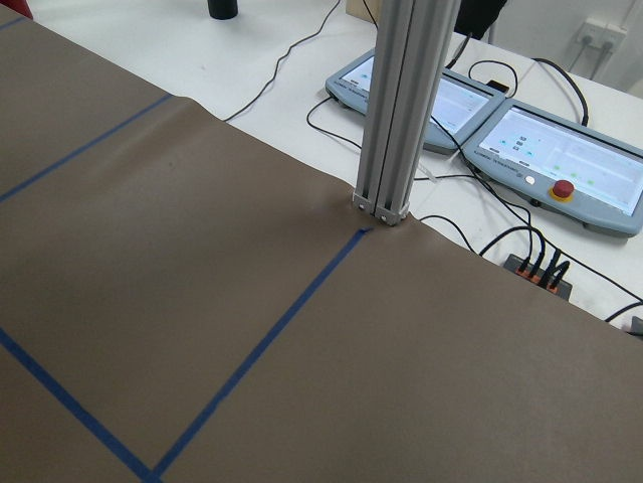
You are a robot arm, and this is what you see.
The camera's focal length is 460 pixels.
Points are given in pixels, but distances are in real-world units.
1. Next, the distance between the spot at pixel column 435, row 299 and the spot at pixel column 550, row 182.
Roughly 0.374 m
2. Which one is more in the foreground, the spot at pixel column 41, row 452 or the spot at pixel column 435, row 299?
The spot at pixel column 41, row 452
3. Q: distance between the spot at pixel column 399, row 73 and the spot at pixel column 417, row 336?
Roughly 0.266 m
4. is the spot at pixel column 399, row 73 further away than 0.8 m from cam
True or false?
False
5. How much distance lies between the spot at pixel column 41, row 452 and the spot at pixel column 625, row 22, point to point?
Roughly 2.426 m
